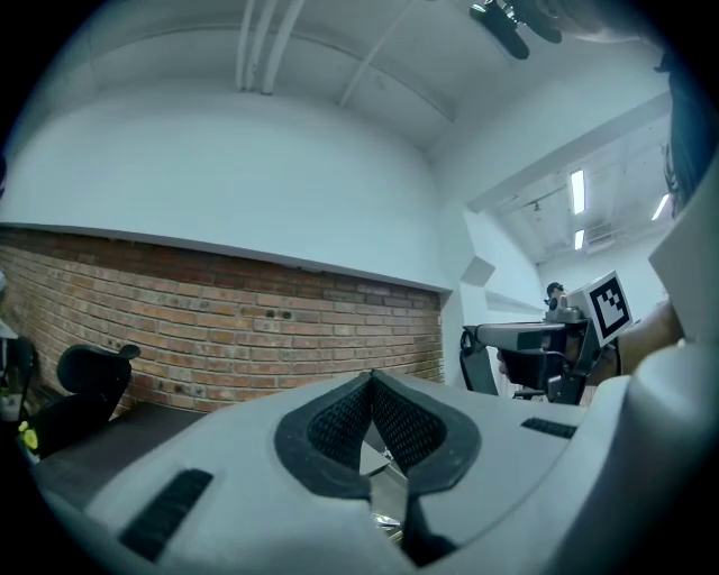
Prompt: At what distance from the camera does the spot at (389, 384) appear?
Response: 0.088 metres

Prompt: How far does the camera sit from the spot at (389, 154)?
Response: 1.187 metres

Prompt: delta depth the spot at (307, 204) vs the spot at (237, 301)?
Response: 0.113 metres

